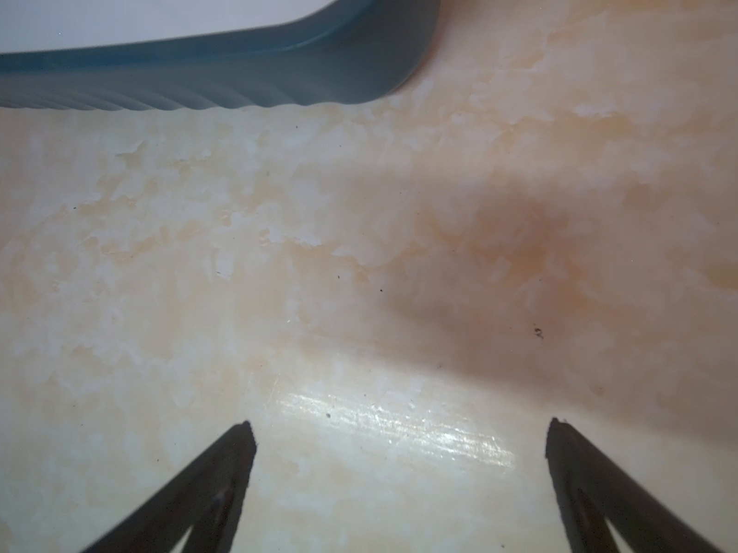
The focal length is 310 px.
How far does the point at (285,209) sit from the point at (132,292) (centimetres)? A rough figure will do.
About 12 centimetres.
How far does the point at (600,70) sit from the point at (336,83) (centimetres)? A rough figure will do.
About 12 centimetres.
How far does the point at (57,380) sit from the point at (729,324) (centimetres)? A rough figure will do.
About 39 centimetres.
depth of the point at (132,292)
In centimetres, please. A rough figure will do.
About 22 centimetres.
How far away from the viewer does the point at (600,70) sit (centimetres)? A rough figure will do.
About 13 centimetres.
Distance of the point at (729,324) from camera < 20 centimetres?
Yes.
